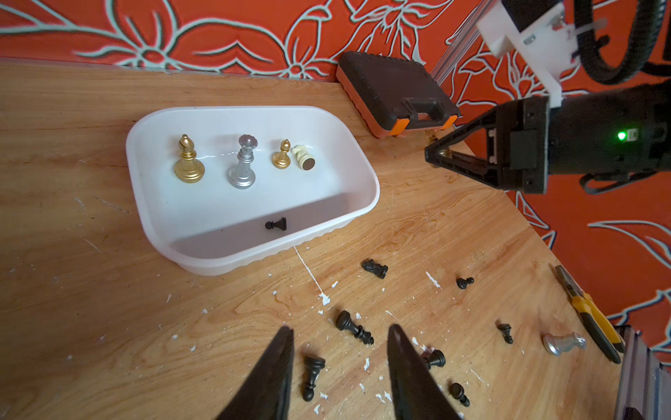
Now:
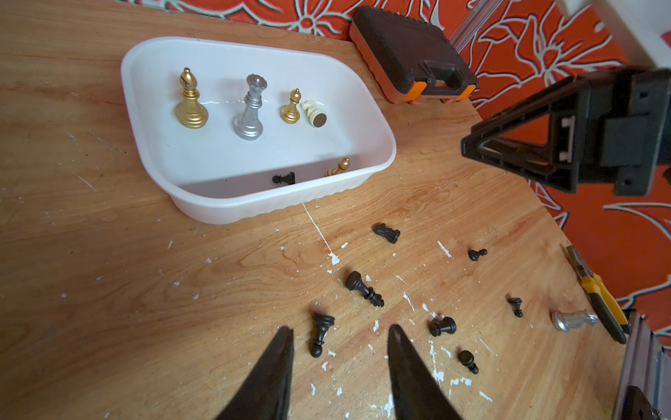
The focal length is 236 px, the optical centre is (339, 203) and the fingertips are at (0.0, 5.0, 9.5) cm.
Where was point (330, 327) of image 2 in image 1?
[321, 370]
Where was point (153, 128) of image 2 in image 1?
[153, 188]
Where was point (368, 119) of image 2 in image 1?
[353, 162]
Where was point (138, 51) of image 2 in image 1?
[142, 125]
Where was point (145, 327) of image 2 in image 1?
[145, 382]
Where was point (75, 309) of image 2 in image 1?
[80, 370]
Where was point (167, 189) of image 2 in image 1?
[165, 254]
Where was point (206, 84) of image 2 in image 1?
[202, 142]
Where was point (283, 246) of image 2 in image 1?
[276, 290]
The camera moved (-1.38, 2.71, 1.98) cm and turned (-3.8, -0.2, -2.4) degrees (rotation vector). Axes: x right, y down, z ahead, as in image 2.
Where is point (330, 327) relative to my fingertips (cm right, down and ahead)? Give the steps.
Same point in image 1: (321, 370)
Lens distortion: small, but non-square pixels can throw off triangulation
Depth ≈ 22.2 cm
Right of the camera ≈ -0.9 cm
Down from the camera ≈ 11.0 cm
From the fingertips = (right, down, depth) − fingertips = (-0.9, 11.0, 22.2) − (0.0, 5.0, 9.5) = (-0.9, 6.0, 12.7) cm
Is that point where the fingertips would close? no
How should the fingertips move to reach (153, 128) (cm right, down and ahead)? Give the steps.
Same point in image 1: (153, 188)
Lens distortion: small, but non-square pixels can throw off triangulation
Depth ≈ 21.6 cm
Right of the camera ≈ -17.1 cm
Down from the camera ≈ -6.4 cm
From the fingertips = (right, down, depth) − fingertips = (-17.1, -6.4, 21.6) − (0.0, 5.0, 9.5) = (-17.1, -11.4, 12.1) cm
Is that point where the fingertips would close? no
